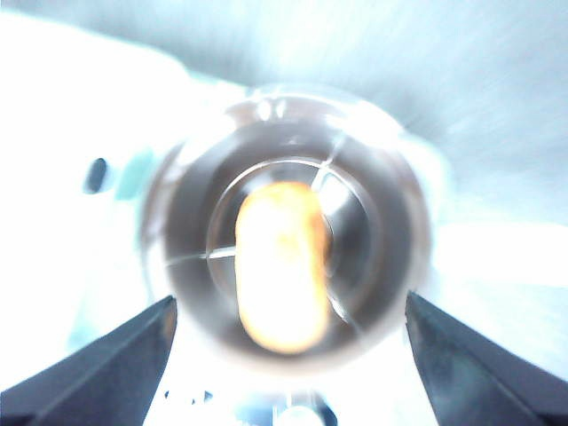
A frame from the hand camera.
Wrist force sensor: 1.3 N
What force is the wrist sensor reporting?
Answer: The wrist sensor is reporting a force of 1.3 N.
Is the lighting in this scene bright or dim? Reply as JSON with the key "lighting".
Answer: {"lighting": "bright"}
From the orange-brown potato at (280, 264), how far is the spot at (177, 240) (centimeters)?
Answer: About 6.6 centimetres, straight-line.
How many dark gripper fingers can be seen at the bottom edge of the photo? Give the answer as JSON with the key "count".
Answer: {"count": 2}
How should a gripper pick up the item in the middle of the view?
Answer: Gently, across its narrower sides.
